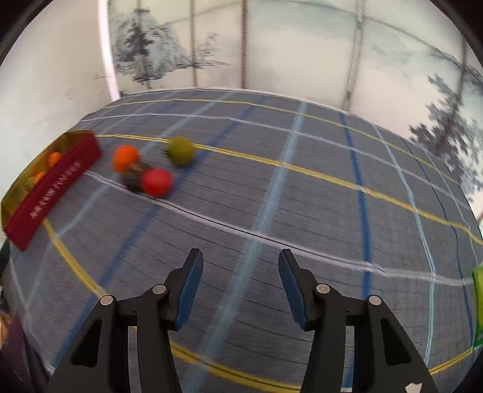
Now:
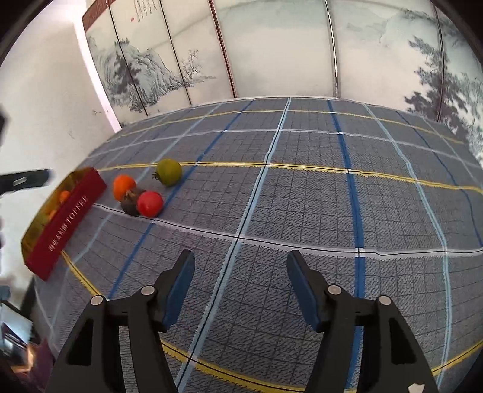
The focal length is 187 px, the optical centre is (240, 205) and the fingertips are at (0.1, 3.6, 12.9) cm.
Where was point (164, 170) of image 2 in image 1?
[177, 149]
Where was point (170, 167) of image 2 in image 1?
[183, 147]
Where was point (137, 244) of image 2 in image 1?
[137, 226]
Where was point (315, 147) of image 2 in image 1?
[329, 157]
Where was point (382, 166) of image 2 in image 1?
[388, 189]
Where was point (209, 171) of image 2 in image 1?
[223, 159]
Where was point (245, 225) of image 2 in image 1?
[263, 223]
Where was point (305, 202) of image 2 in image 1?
[320, 211]
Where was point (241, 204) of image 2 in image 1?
[257, 201]
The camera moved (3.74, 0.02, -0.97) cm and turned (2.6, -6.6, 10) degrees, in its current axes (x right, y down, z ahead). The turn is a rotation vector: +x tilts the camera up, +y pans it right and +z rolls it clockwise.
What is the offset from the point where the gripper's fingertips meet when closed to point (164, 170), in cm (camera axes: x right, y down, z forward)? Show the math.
In image 1: (177, 149)
Lens distortion: small
Without the rotation = (177, 149) rotated by (-2.6, 6.6, -10) degrees = (193, 169)
Disparity in x = 193 − 164 = 29 px
Pixels from centre = 193 − 240 = -47 px
Depth = (focal length × move right − pixels from centre × move ahead) ÷ disparity = (187 × 3.74 − (-47) × (-0.97)) ÷ 29 = (699.38 − 45.59) ÷ 29 = 653.79 ÷ 29 = 22.5 cm
Right of the camera ≈ -9.8 cm
Down from the camera ≈ -4.6 cm
Offset = (right, down, depth) − fingertips = (-9.8, -4.6, 22.5) − (0.1, 3.6, 12.9) = (-9.9, -8.2, 9.6) cm
Is that point where the fingertips would close? no
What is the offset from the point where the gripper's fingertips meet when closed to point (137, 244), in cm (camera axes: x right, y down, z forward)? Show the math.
In image 1: (137, 226)
Lens distortion: too large to triangulate
Depth ≈ 17.8 cm
Right of the camera ≈ -11.2 cm
Down from the camera ≈ 4.2 cm
Offset = (right, down, depth) − fingertips = (-11.2, 4.2, 17.8) − (0.1, 3.6, 12.9) = (-11.3, 0.6, 4.9) cm
Is that point where the fingertips would close? no
